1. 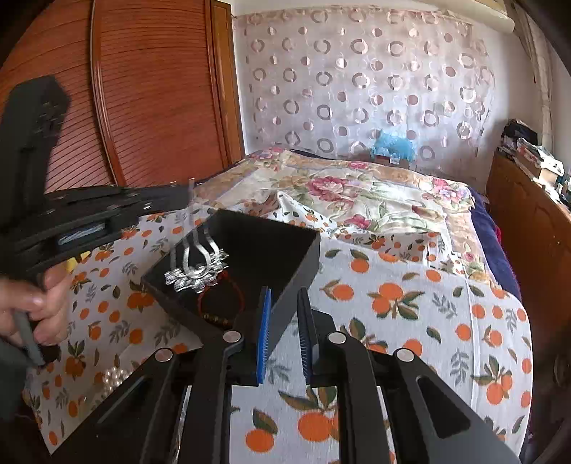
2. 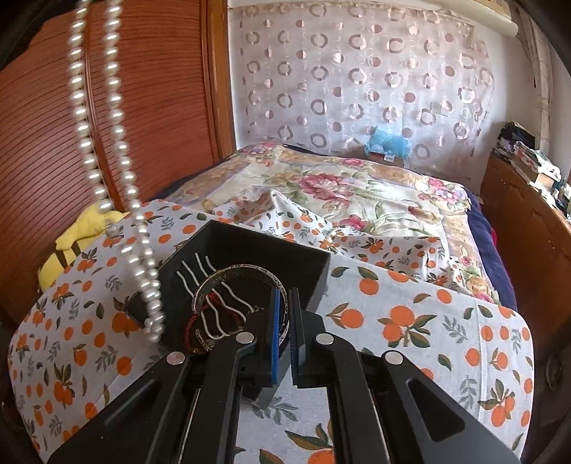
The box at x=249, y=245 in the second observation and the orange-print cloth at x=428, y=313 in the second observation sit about 0.197 meters from each other.
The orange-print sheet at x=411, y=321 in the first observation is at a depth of 0.178 meters.
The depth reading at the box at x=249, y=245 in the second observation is 0.210 meters.
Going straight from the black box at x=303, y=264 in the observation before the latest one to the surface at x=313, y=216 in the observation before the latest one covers 0.571 meters.
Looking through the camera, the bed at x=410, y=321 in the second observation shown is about 0.179 meters away.
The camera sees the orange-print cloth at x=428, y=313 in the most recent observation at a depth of 0.182 meters.
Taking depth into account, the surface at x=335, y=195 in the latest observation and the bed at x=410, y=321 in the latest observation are 0.804 meters apart.
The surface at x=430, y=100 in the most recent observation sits 1.262 meters from the camera.
